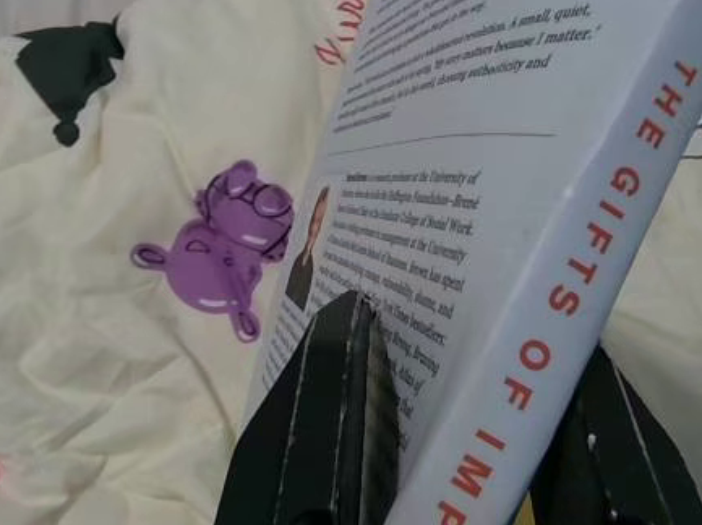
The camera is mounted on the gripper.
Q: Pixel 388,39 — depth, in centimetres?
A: 18 centimetres.
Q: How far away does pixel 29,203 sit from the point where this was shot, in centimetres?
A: 46 centimetres.
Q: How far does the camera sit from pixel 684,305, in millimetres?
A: 400 millimetres.
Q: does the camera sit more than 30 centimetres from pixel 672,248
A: Yes.
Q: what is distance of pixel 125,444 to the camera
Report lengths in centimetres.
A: 38 centimetres.
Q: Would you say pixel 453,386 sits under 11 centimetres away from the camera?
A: Yes.
